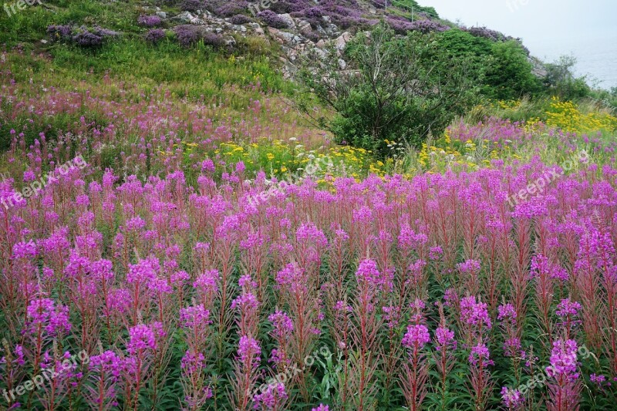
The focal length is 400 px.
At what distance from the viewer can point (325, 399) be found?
6.44 feet

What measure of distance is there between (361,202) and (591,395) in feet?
8.32

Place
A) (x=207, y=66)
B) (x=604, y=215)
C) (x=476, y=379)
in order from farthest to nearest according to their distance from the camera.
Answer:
(x=207, y=66)
(x=604, y=215)
(x=476, y=379)

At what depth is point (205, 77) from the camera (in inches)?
674

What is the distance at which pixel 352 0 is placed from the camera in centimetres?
3538

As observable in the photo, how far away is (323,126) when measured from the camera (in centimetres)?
1114

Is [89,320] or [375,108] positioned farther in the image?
[375,108]

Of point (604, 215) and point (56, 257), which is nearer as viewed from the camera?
point (56, 257)

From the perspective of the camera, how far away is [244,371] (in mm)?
1658

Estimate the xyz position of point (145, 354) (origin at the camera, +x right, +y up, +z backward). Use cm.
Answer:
(-68, -63, -167)

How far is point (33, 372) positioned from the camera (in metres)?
1.80

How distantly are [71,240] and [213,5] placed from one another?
84.3 ft

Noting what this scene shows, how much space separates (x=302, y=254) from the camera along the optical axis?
234 centimetres

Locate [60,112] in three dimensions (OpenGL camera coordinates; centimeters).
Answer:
(-640, 239, -1027)

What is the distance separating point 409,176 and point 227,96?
1089 centimetres

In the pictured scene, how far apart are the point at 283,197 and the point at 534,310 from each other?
2.44 metres

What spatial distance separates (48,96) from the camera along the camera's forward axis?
436 inches

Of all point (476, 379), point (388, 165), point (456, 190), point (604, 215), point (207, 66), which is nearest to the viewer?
point (476, 379)

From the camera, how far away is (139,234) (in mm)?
3396

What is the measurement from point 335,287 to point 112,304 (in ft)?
4.53

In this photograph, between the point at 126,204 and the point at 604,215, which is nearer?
the point at 604,215

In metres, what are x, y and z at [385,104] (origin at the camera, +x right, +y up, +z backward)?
(1.92, 2.53, -9.97)

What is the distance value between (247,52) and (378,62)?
43.3 feet
